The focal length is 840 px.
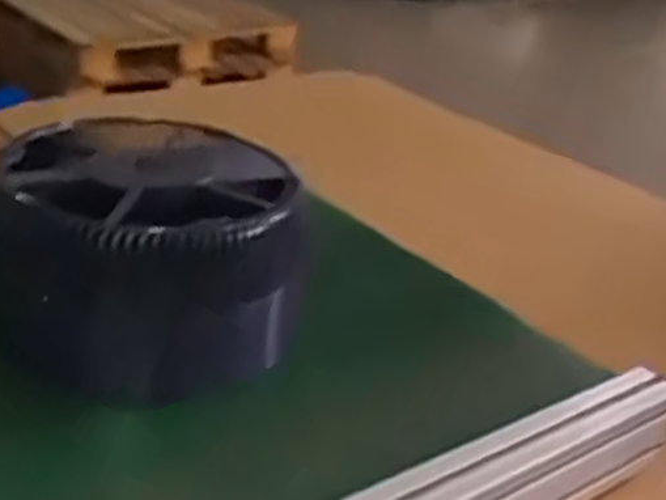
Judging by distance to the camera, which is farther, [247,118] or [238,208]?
[247,118]

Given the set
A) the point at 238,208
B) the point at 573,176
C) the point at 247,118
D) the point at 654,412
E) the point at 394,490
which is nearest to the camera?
the point at 394,490

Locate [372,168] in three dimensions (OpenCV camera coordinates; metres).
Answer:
(0.083, -0.174, 1.805)

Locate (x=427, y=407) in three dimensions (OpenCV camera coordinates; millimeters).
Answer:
(102, 171, 923)

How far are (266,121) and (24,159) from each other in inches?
48.03

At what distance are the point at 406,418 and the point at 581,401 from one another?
10.43 inches

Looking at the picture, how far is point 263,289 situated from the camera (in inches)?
25.65

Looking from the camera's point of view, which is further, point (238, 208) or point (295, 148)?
point (295, 148)

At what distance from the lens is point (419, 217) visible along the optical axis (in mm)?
1800

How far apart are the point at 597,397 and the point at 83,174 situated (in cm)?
45.4

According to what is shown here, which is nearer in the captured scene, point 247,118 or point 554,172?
point 554,172

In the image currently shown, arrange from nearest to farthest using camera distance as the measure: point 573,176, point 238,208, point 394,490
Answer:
point 394,490
point 238,208
point 573,176

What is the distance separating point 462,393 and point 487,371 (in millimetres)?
40

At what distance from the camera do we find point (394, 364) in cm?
91.2

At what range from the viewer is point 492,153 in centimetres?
151.0

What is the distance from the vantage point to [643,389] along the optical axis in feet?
2.398

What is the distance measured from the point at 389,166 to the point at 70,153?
3.884ft

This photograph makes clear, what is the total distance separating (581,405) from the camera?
2.301 feet

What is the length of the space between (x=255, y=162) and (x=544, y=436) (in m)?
0.328

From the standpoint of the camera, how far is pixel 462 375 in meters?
0.895

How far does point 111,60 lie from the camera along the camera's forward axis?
2.590 meters

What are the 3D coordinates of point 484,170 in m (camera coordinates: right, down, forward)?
(0.276, -0.144, 1.551)

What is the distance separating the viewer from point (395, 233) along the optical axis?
6.184 ft
